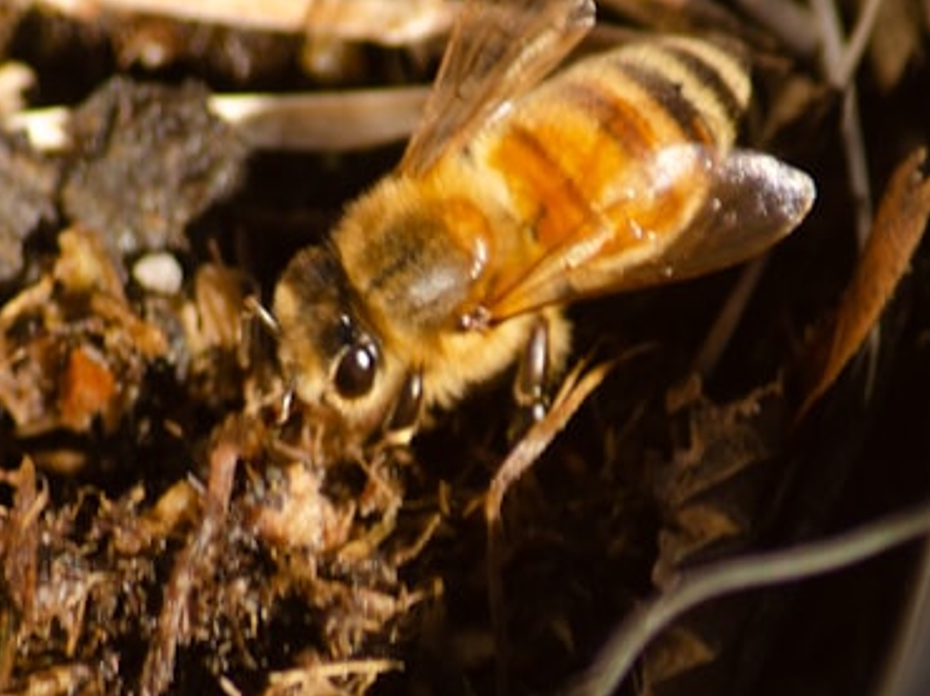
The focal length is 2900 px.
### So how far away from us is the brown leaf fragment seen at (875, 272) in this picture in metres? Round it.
Roughly 0.06 meters.

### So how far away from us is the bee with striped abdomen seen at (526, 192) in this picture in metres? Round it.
Roughly 0.06 meters.

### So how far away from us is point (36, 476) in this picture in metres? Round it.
Roughly 0.06 meters.

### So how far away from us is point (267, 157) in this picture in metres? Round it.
Roughly 0.07 meters.

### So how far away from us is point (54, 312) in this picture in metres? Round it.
Roughly 0.06 meters.

